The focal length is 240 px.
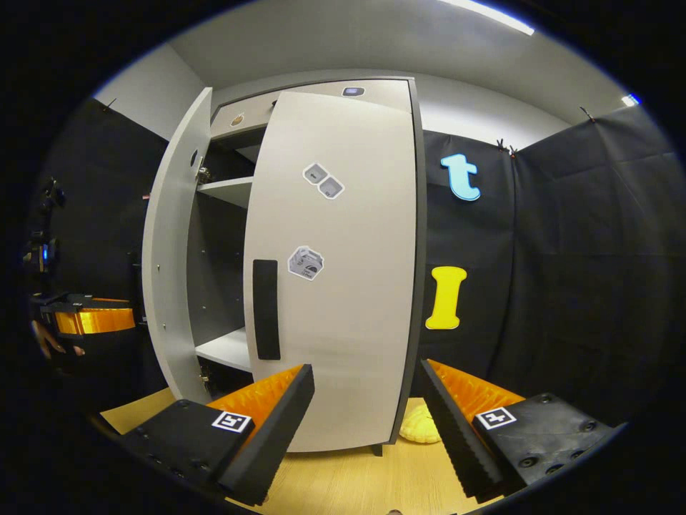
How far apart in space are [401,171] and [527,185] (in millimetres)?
999

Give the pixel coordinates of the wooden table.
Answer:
(360, 479)

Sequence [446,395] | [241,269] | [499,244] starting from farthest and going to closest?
[499,244], [241,269], [446,395]

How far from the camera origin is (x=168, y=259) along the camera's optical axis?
385 millimetres

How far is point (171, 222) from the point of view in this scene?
1.254 feet

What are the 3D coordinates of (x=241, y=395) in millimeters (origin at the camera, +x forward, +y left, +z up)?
(93, 57, -83)

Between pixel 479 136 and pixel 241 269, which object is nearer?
pixel 241 269

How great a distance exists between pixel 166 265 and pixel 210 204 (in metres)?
0.223

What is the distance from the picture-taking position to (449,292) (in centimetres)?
97.0

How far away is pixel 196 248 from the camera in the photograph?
48.1 centimetres

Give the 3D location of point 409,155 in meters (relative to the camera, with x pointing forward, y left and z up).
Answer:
(0.363, -0.117, 0.210)

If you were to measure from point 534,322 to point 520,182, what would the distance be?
82.8 centimetres

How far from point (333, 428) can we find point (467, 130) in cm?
169.8

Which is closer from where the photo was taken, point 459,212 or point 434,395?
point 434,395

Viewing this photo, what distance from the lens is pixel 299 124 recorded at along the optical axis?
359 mm

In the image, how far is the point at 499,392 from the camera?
73mm

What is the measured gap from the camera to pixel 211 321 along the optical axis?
0.528 meters

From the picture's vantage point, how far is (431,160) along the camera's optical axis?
1047 millimetres
